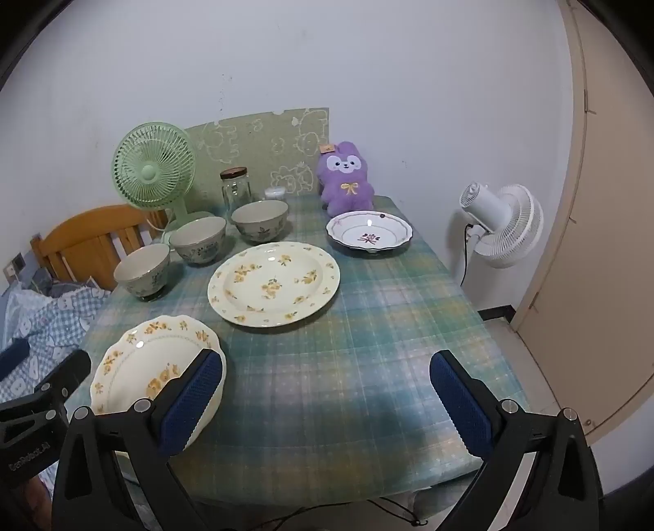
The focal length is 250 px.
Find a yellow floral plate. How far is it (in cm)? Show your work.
Position in the image: (271, 284)
Edges: (208, 297), (339, 271)
Size in pixels = sqrt((339 - 208)^2 + (297 - 271)^2) = 134 px
Real size: about 20.3 cm
Distance from the camera = focal length * real size / size in pixels = 250 * 20.3 / 134 = 37.9 cm
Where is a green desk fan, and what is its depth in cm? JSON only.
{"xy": [153, 166], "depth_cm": 40.4}
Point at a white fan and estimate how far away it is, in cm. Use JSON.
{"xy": [509, 216], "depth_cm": 58.8}
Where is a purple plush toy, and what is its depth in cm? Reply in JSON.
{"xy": [341, 170], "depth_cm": 59.4}
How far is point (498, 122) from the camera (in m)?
0.591
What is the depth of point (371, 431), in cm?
22.0
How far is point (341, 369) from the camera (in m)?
0.285
